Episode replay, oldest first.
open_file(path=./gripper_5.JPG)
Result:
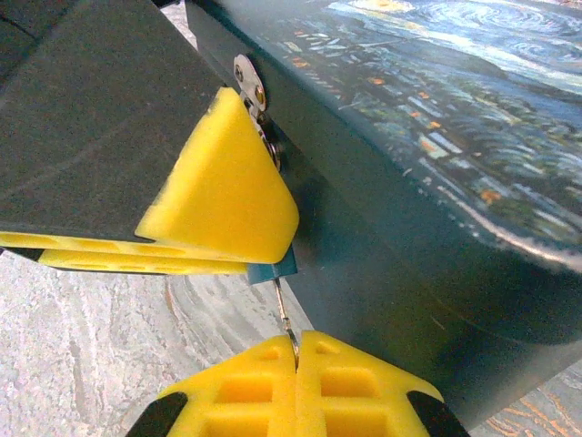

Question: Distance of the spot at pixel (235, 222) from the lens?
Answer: about 7.4 centimetres

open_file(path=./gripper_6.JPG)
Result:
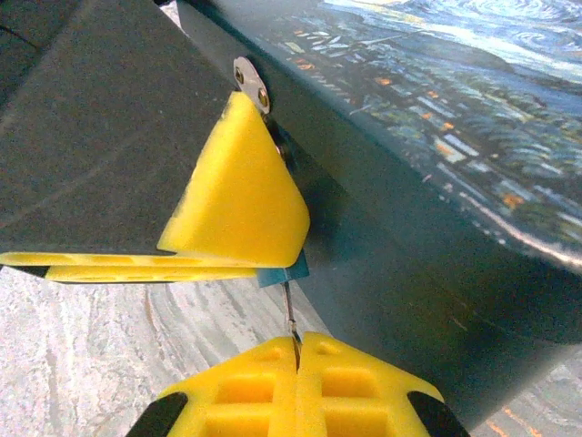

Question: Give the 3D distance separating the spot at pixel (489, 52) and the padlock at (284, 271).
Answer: about 7.5 centimetres

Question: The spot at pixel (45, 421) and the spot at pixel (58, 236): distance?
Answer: about 16.9 centimetres

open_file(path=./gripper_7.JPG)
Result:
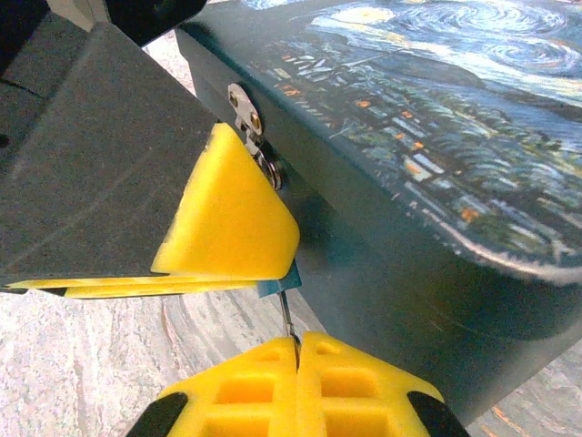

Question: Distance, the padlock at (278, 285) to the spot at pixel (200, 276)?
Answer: about 2.9 centimetres

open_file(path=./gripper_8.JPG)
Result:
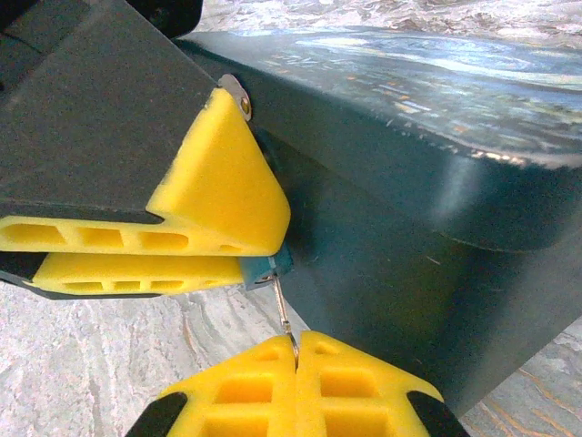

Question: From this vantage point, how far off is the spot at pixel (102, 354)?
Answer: about 20.3 centimetres

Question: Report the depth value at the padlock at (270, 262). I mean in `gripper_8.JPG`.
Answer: about 9.5 centimetres

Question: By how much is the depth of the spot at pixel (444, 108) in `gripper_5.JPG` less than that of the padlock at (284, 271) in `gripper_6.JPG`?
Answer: 3.0 centimetres

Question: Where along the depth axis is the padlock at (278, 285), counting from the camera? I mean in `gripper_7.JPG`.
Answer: about 9.8 centimetres

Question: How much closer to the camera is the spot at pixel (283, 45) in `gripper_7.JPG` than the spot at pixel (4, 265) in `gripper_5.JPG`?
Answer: 12.9 centimetres

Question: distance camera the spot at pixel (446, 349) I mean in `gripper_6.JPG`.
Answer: about 7.8 centimetres

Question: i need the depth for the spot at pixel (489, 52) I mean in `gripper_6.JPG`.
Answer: about 8.7 centimetres

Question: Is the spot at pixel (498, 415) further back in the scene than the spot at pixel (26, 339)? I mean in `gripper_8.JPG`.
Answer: no

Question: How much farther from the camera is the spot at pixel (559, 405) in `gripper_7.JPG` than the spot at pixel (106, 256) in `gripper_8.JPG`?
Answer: 2.7 centimetres

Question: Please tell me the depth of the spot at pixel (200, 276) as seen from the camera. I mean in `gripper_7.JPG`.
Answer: about 7.3 centimetres

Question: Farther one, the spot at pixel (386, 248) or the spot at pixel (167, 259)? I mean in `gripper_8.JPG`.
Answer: the spot at pixel (167, 259)

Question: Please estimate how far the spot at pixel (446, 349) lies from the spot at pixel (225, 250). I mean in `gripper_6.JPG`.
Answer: about 5.3 centimetres

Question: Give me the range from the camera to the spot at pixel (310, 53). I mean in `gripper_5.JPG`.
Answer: about 8.3 centimetres

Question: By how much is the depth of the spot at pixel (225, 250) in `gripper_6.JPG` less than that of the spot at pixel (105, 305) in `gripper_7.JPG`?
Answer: 15.2 centimetres

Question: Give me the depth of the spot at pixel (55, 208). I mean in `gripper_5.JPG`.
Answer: about 5.5 centimetres

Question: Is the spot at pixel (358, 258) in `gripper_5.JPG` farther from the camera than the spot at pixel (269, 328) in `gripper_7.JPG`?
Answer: no

